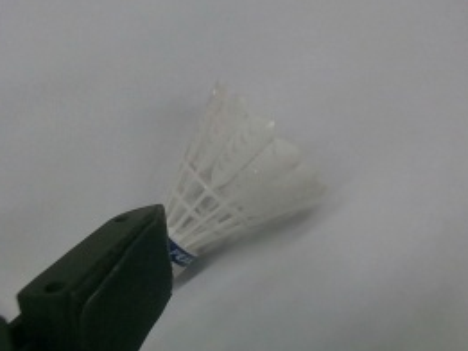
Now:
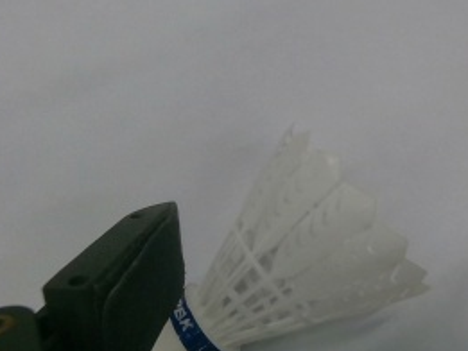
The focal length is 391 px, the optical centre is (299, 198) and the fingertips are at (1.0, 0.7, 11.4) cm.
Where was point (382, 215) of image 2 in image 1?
[303, 154]
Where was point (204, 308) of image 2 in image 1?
[174, 227]
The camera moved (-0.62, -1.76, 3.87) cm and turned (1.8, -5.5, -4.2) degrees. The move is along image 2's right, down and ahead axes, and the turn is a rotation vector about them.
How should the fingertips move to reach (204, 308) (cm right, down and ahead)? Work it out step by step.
Match in image 1: (174, 227)
Lens distortion: small
Corrected for the turn = (174, 227) rotated by (-1.8, 5.5, 4.2) degrees = (212, 231)
Shift in y = 231 − 308 = -77 px
Pixels from centre = 231 − 198 = 33 px
Depth = (focal length × move down − pixels from centre × move ahead) / shift = (391 × (-1.76) − 33 × 3.87) / (-77) = (-688.16 − 127.71) / (-77) = -815.87 / (-77) = 10.6 cm
Right of the camera = (x − centre x) × depth / focal length = (204 − 299) × 10.6 / 391 = -2.6 cm
Down from the camera = (y − centre y) × depth / focal length = (308 − 198) × 10.6 / 391 = 3.0 cm
From the fingertips = (right, down, depth) − fingertips = (-2.6, 3.0, 10.6) − (1.0, 0.7, 11.4) = (-3.6, 2.3, -0.8) cm
Between the fingers? no
